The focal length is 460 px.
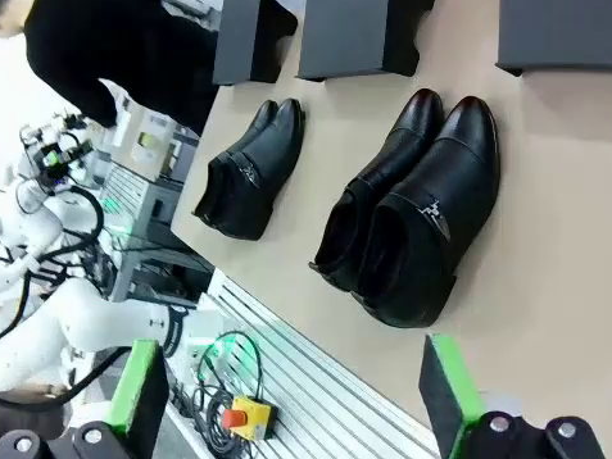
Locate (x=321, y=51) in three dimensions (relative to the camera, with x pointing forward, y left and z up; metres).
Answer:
(0.711, -0.027, 0.285)

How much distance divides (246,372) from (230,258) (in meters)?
0.27

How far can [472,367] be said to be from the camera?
45.1cm

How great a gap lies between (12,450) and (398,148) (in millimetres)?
519

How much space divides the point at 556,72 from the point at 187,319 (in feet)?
2.99

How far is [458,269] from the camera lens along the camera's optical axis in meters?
0.50

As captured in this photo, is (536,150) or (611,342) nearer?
(611,342)

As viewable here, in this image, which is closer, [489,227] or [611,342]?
[611,342]

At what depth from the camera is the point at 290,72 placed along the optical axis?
2.999ft

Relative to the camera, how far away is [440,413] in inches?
4.65

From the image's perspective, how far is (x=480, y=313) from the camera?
464mm

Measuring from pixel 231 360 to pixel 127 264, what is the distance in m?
1.16

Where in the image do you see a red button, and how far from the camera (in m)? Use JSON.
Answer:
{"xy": [239, 416], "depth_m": 0.844}

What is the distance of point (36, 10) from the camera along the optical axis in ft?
3.78

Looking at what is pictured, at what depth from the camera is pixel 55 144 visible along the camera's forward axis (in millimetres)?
986

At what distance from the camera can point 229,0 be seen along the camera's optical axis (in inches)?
39.73

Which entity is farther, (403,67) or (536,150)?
(403,67)

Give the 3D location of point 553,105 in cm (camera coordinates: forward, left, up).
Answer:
(44.7, -27.2, 13.3)
